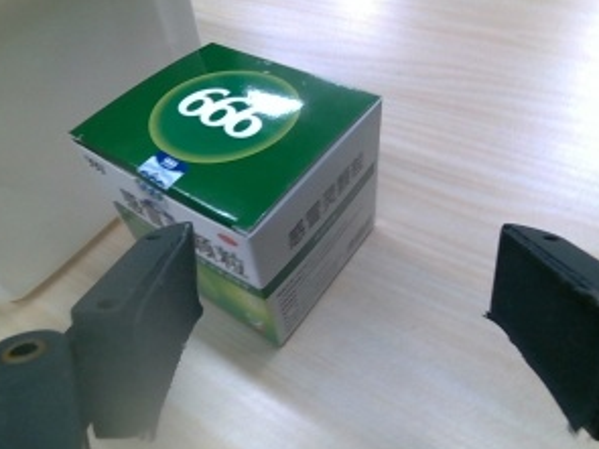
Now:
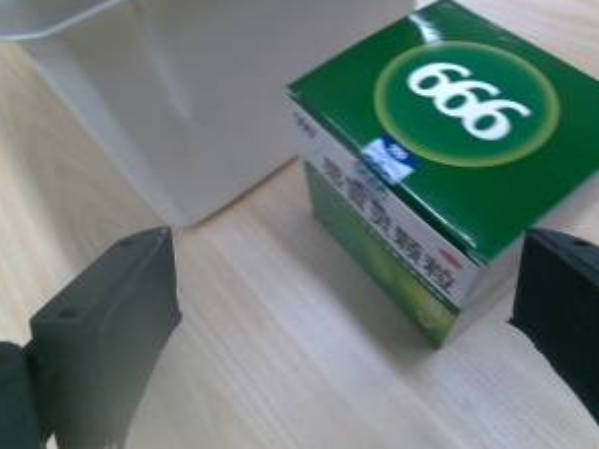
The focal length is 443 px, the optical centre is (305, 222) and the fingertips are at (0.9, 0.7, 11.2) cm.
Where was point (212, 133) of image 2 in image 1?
[14, 195]
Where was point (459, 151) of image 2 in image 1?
[222, 150]
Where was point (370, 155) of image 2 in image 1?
[146, 170]
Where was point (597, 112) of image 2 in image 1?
[331, 101]
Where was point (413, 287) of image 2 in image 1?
[230, 289]
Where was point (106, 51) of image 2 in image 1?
out of view
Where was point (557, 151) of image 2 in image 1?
[300, 134]
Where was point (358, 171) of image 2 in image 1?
[141, 189]
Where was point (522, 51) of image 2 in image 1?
[272, 70]
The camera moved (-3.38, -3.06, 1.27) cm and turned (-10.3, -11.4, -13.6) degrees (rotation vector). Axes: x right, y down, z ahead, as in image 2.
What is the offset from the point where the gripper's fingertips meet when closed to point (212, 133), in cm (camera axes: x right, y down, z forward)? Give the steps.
Match in image 1: (14, 195)
Lens distortion: small
With the camera's turn undone = (14, 195) rotated by (10.3, 11.4, 13.6) degrees = (140, 66)
Parallax in x = 140 - 212 = -72 px
Pixels from centre = 140 - 305 = -165 px
Depth = (focal length * move right - pixels from centre * move ahead) / parallax = (443 * (-3.38) - (-165) * 1.27) / (-72) = (-1497.34 - (-209.55)) / (-72) = -1287.79 / (-72) = 17.9 cm
Right of the camera = (x - centre x) * depth / focal length = (212 - 305) * 17.9 / 443 = -3.8 cm
Down from the camera = (y - centre y) * depth / focal length = (133 - 222) * 17.9 / 443 = -3.6 cm
Offset = (right, down, depth) - fingertips = (-3.8, -3.6, 17.9) - (0.9, 0.7, 11.2) = (-4.7, -4.3, 6.7) cm
Between the fingers? no
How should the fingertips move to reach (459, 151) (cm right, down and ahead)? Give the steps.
Match in image 1: (222, 150)
Lens distortion: small
With the camera's turn undone = (222, 150) rotated by (10.3, 11.4, 13.6) degrees = (338, 59)
Parallax in x = 338 - 459 = -121 px
Pixels from centre = 338 - 305 = 33 px
Depth = (focal length * move right - pixels from centre * move ahead) / parallax = (443 * (-3.38) - 33 * 1.27) / (-121) = (-1497.34 - 41.91) / (-121) = -1539.25 / (-121) = 12.7 cm
Right of the camera = (x - centre x) * depth / focal length = (459 - 305) * 12.7 / 443 = 4.4 cm
Down from the camera = (y - centre y) * depth / focal length = (151 - 222) * 12.7 / 443 = -2.0 cm
Offset = (right, down, depth) - fingertips = (4.4, -2.0, 12.7) - (0.9, 0.7, 11.2) = (3.5, -2.7, 1.5) cm
Between the fingers? no
